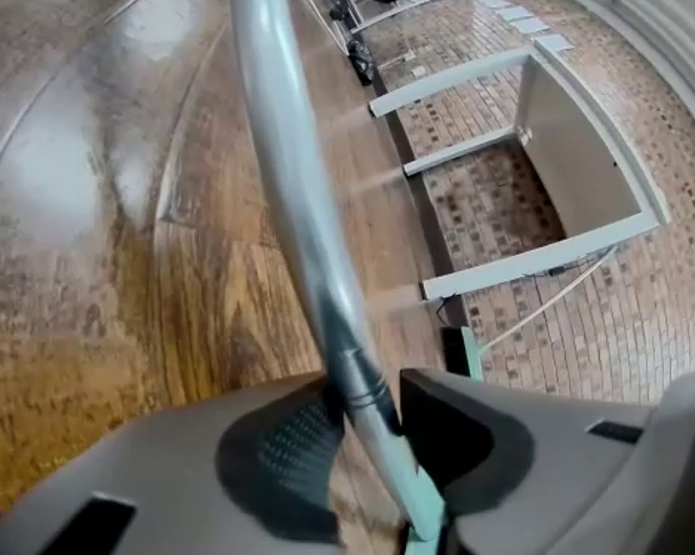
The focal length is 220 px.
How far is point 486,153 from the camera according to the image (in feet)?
3.189

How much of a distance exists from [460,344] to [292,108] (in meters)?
0.752

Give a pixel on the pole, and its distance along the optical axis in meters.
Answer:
(289,181), 0.066 meters

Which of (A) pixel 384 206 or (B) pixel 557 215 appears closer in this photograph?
(A) pixel 384 206

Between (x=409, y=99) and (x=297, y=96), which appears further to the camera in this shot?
(x=409, y=99)

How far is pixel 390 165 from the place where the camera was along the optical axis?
72.1cm

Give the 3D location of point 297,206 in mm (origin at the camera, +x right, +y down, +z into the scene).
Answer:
(-16, -22, 67)

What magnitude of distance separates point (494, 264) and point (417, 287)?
202 mm

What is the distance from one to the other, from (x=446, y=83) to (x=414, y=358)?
2.967 feet

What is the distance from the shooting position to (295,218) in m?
0.068

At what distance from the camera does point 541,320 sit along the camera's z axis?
827 mm

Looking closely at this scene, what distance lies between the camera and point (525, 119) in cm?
70.7

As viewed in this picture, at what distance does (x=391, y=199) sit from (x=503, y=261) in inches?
12.55

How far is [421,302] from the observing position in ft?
1.705

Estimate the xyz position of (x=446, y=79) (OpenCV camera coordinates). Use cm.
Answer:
(35.1, -71.2, 58.1)

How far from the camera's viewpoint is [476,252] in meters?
0.994

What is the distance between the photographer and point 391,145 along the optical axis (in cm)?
99.8

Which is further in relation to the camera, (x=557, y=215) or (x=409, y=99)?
(x=557, y=215)
